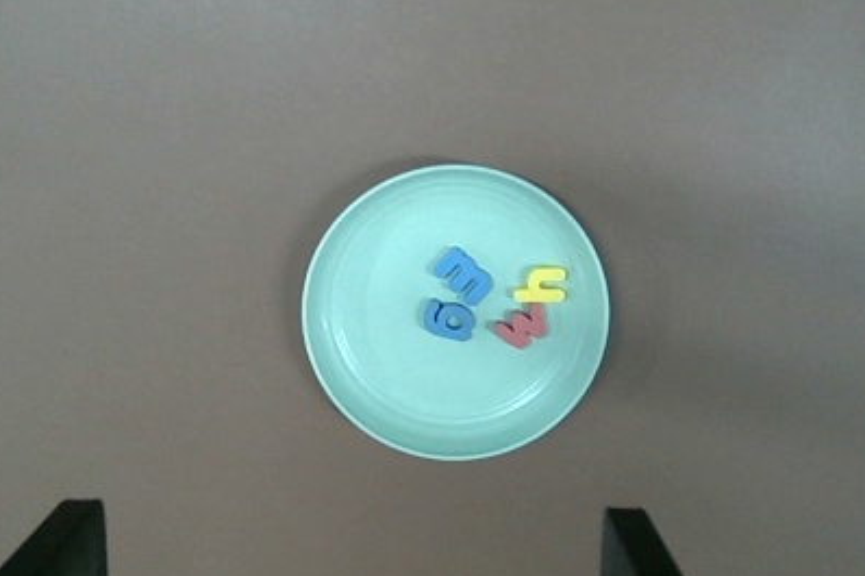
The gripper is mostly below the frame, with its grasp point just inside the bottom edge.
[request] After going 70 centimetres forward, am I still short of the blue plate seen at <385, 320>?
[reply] No
